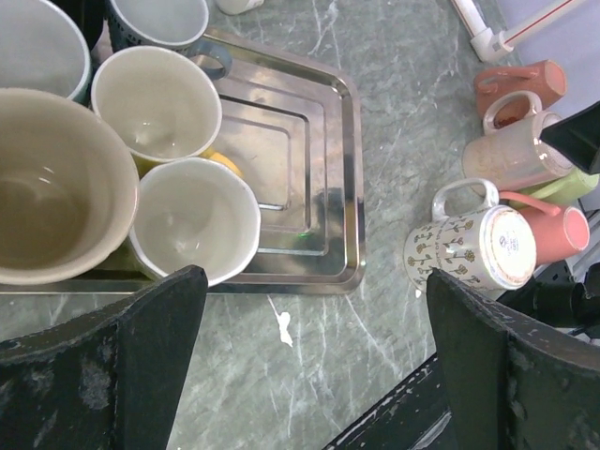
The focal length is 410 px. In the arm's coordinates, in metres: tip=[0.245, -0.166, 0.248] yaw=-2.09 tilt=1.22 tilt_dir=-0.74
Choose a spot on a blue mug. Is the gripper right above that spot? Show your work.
Blue mug: pixel (164, 23)
Where the gripper would land: (182, 309)
Offset right in the image: about -0.053 m
Offset up in the image: about 0.213 m
Image right, in the arm's axes = (cos(yaw), sin(yaw)) = (cos(-2.09), sin(-2.09)) = (-0.496, -0.868)
Image up, in the arm's axes = (-sin(yaw), cos(yaw)) = (0.868, -0.496)
Move = offset right * image right + offset up * image up = -0.053 * (-0.496, -0.868) + 0.213 * (0.868, -0.496) = (0.211, -0.060) m
New position = tip + move = (0.245, -0.166) + (0.211, -0.060) = (0.456, -0.226) m
Distance to move = sqrt(0.211^2 + (-0.060)^2) = 0.219 m
Lined up (within 0.02 m)? 0.219 >= 0.02, so no
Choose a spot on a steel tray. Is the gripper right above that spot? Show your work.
Steel tray: pixel (289, 140)
Where the gripper would land: (182, 309)
Offset right in the image: about 0.088 m
Offset up in the image: about 0.180 m
Image right, in the arm's axes = (cos(yaw), sin(yaw)) = (cos(-2.09), sin(-2.09)) = (-0.496, -0.868)
Image up, in the arm's axes = (-sin(yaw), cos(yaw)) = (0.868, -0.496)
Move = offset right * image right + offset up * image up = 0.088 * (-0.496, -0.868) + 0.180 * (0.868, -0.496) = (0.113, -0.166) m
New position = tip + move = (0.245, -0.166) + (0.113, -0.166) = (0.358, -0.332) m
Distance to move = sqrt(0.113^2 + (-0.166)^2) = 0.201 m
Lined up (within 0.02 m)? 0.201 >= 0.02, so no
